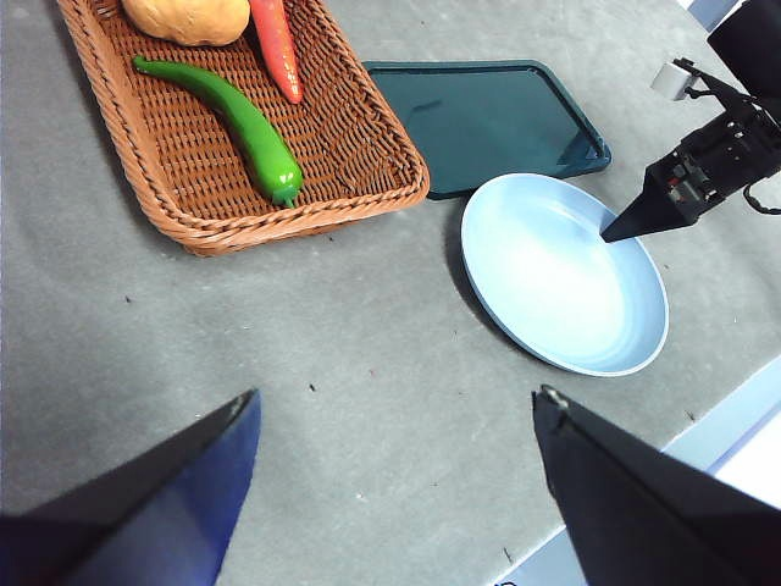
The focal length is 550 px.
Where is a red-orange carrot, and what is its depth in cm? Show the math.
Position in the image: (280, 50)
Endpoints: (263, 54), (292, 46)
Apparent size = √((292 − 263)² + (54 − 46)²) = 30 px
True size ≈ 2.5 cm
Distance from the camera = focal length × true size ÷ apparent size = 550 × 2.5 ÷ 30 = 45.8 cm
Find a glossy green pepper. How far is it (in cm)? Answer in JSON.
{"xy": [233, 122], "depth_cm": 39.4}
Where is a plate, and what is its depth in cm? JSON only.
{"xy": [563, 282], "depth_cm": 48.3}
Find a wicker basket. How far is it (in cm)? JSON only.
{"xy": [305, 208], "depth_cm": 33.5}
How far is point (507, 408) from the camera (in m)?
0.40
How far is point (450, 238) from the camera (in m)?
0.46
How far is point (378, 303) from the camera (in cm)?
40.1
